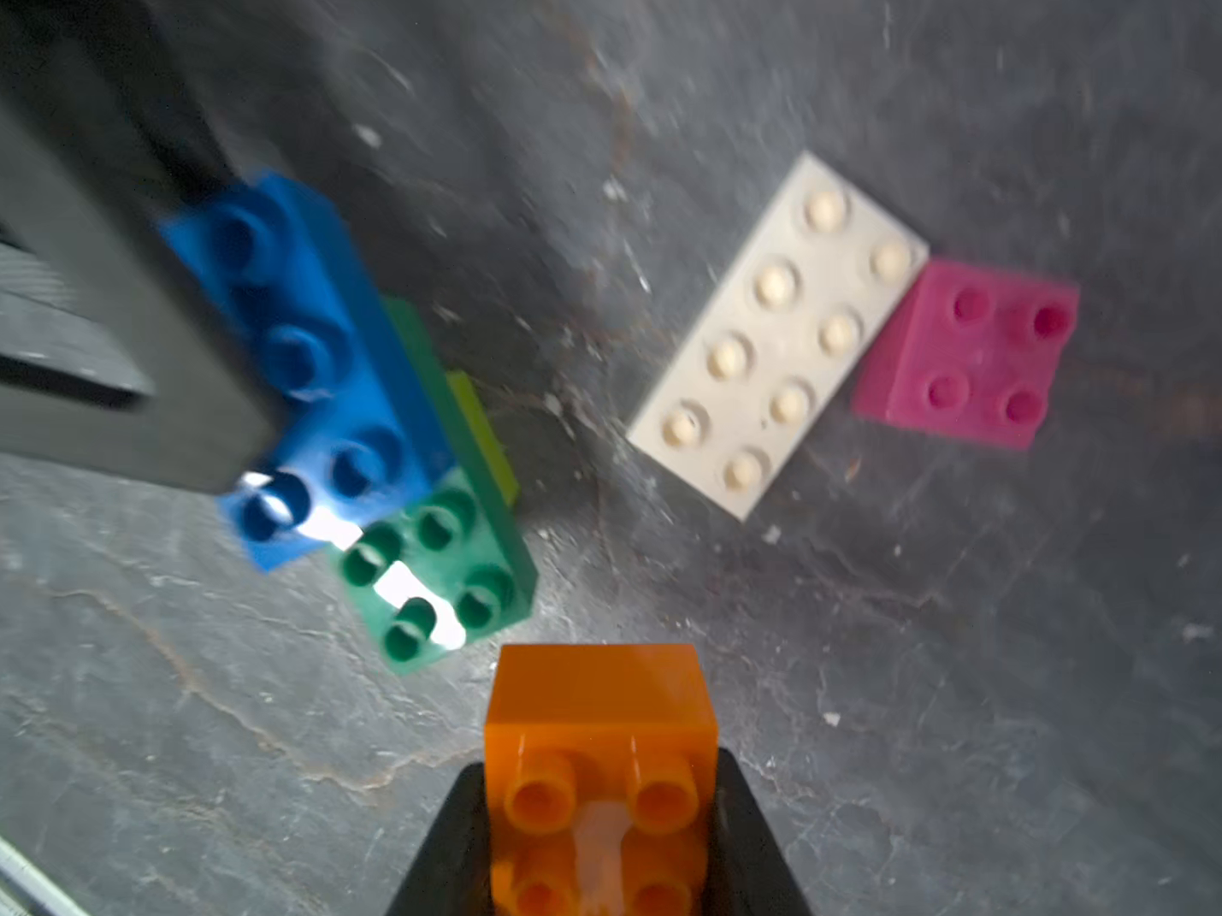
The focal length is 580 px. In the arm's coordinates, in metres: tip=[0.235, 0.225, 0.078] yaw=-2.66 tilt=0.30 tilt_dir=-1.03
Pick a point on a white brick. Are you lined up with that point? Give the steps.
White brick: pixel (776, 338)
Going straight down, the gripper lands at: (587, 810)
Offset right in the picture ≈ 0.038 m
Offset up in the picture ≈ 0.075 m
Picture right, in the arm's axes = (cos(yaw), sin(yaw)) = (cos(-2.66), sin(-2.66)) = (-0.886, -0.463)
Picture up, in the arm's axes = (-sin(yaw), cos(yaw)) = (0.463, -0.886)
Move = offset right × picture right + offset up × picture up = 0.038 × (-0.886, -0.463) + 0.075 × (0.463, -0.886) = (0.001, -0.084) m
Goal = tip + move = (0.235, 0.225) + (0.001, -0.084) = (0.236, 0.141) m
Length of the move = √(0.001² + (-0.084)²) = 0.084 m
Lined up (within 0.02 m)? 0.084 ≥ 0.02, so no
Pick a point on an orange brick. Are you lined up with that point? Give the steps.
Orange brick: pixel (601, 697)
Going straight down, the gripper lands at: (587, 810)
Offset right in the picture ≈ 0.002 m
Offset up in the picture ≈ 0.025 m
Picture right, in the arm's axes = (cos(yaw), sin(yaw)) = (cos(-2.66), sin(-2.66)) = (-0.886, -0.463)
Picture up, in the arm's axes = (-sin(yaw), cos(yaw)) = (0.463, -0.886)
Move = offset right × picture right + offset up × picture up = 0.002 × (-0.886, -0.463) + 0.025 × (0.463, -0.886) = (0.010, -0.023) m
Goal = tip + move = (0.235, 0.225) + (0.010, -0.023) = (0.245, 0.202) m
Length of the move = √(0.010² + (-0.023)²) = 0.025 m
Lined up (within 0.02 m)? 0.025 ≥ 0.02, so no
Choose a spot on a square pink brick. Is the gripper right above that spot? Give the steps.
Square pink brick: pixel (971, 354)
Going straight down, the gripper lands at: (587, 810)
Offset right in the picture ≈ 0.079 m
Offset up in the picture ≈ 0.071 m
Picture right, in the arm's axes = (cos(yaw), sin(yaw)) = (cos(-2.66), sin(-2.66)) = (-0.886, -0.463)
Picture up, in the arm's axes = (-sin(yaw), cos(yaw)) = (0.463, -0.886)
Move = offset right × picture right + offset up × picture up = 0.079 × (-0.886, -0.463) + 0.071 × (0.463, -0.886) = (-0.037, -0.099) m
Goal = tip + move = (0.235, 0.225) + (-0.037, -0.099) = (0.198, 0.126) m
Length of the move = √((-0.037)² + (-0.099)²) = 0.106 m
Lined up (within 0.02 m)? 0.106 ≥ 0.02, so no
